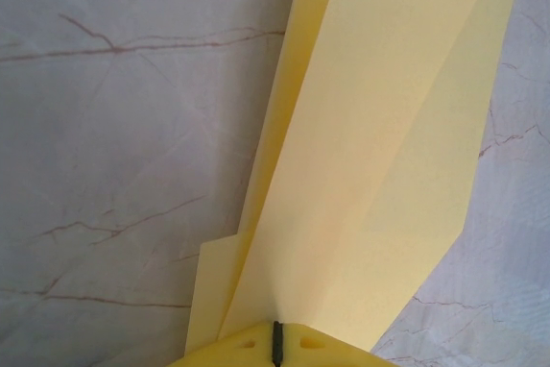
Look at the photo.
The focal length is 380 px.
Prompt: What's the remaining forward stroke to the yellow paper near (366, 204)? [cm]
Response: 2.0 cm

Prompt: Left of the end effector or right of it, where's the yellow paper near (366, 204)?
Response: Right

